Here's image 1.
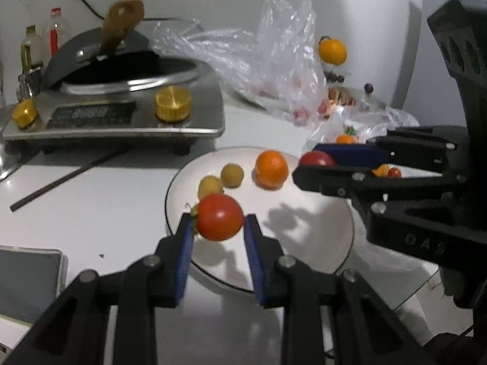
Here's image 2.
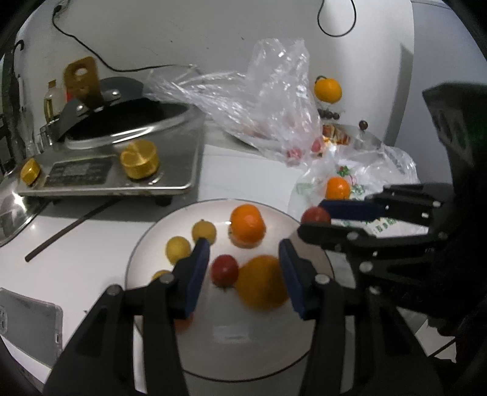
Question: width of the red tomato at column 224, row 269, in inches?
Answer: 0.9 inches

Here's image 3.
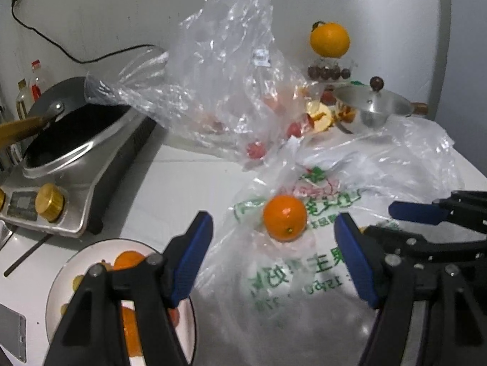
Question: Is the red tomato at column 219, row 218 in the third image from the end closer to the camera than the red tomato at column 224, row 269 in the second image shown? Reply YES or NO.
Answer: YES

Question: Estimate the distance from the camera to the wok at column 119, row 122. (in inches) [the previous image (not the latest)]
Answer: 9.1 inches

